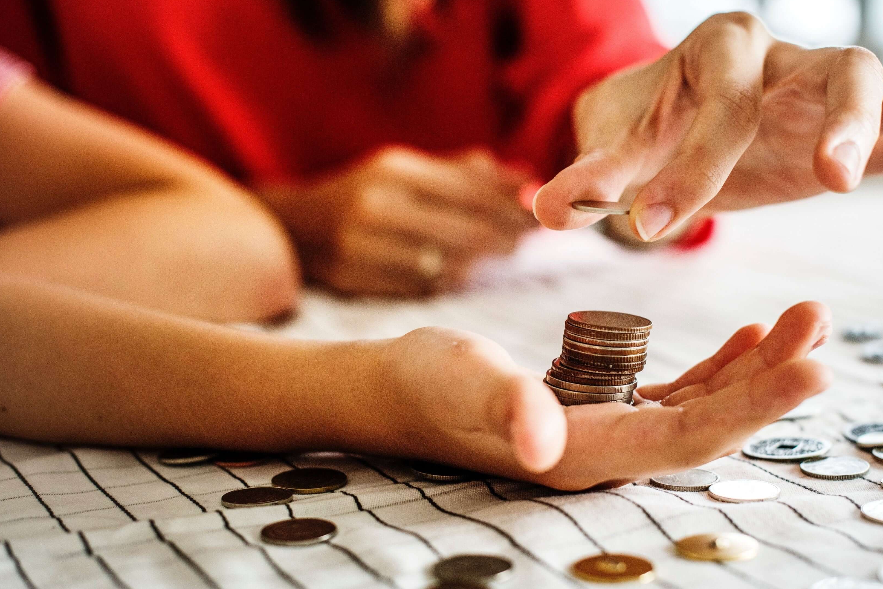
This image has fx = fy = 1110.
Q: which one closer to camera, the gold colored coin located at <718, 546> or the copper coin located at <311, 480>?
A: the gold colored coin
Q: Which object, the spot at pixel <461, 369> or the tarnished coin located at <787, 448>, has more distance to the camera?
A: the tarnished coin located at <787, 448>
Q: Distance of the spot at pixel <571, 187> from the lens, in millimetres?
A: 325 millimeters
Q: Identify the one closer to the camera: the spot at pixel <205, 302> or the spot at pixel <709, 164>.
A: the spot at pixel <709, 164>
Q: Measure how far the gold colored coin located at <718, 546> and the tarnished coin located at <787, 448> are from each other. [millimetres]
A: 89 millimeters
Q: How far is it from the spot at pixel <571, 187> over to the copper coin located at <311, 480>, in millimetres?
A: 119 millimeters
